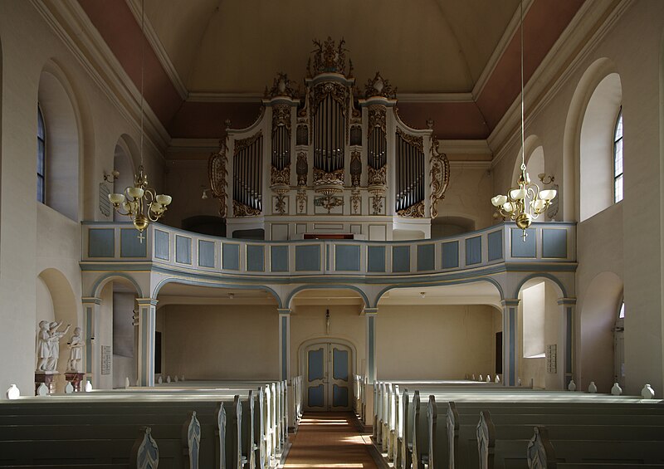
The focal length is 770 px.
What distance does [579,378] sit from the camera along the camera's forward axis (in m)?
16.8

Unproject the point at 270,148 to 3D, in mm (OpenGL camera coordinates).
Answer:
(-1792, 2502, -22453)

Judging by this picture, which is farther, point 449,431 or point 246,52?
point 246,52

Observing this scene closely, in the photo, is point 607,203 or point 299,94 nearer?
point 607,203

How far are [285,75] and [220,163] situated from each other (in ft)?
10.6

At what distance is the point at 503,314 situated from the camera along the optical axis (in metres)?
17.6

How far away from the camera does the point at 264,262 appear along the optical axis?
2036 centimetres

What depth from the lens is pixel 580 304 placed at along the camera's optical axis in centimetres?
1689

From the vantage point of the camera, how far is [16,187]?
13766mm

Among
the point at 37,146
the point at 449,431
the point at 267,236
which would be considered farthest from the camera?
the point at 267,236

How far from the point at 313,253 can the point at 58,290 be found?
21.5ft

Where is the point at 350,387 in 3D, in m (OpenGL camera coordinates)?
(0.62, -5.06, -25.69)

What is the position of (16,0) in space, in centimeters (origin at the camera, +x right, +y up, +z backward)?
(-552, 409, -1354)

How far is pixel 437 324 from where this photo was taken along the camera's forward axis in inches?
1010

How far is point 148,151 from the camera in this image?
23.3 metres

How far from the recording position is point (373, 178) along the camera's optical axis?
22125 millimetres

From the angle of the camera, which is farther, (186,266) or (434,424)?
(186,266)

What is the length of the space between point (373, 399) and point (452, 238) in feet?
14.8

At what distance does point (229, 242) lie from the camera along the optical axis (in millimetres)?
20172

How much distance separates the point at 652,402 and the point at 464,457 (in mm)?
4288

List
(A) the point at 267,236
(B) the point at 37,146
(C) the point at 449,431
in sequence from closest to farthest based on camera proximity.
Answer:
(C) the point at 449,431 < (B) the point at 37,146 < (A) the point at 267,236

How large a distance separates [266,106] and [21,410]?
48.7 feet

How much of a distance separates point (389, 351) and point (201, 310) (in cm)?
636
